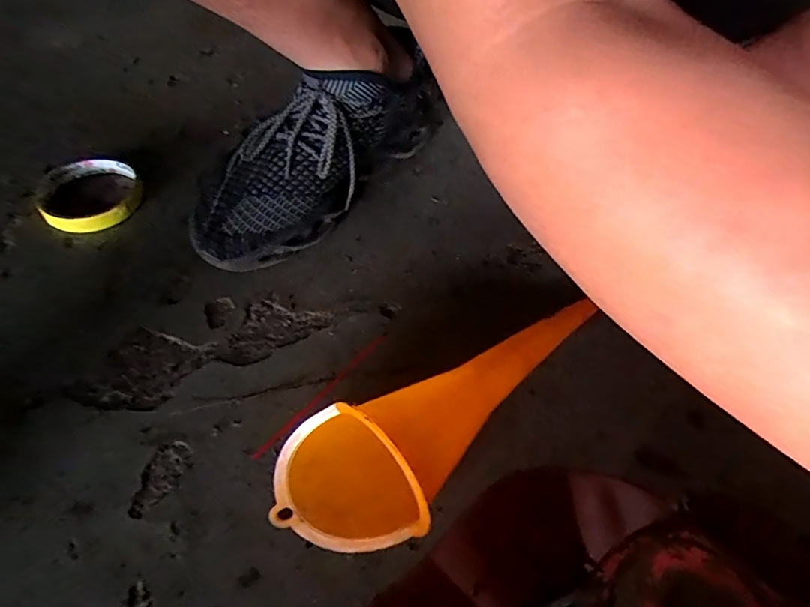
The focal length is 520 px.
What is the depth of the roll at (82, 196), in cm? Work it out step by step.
Opposite edges: (35, 195), (143, 195)
Physical span ≈ 9.6 cm
Span in pixels = 143 - 35 = 108 px
Depth = focal length × physical span / span in pixels = 520 × 9.6 / 108 = 46.2 cm
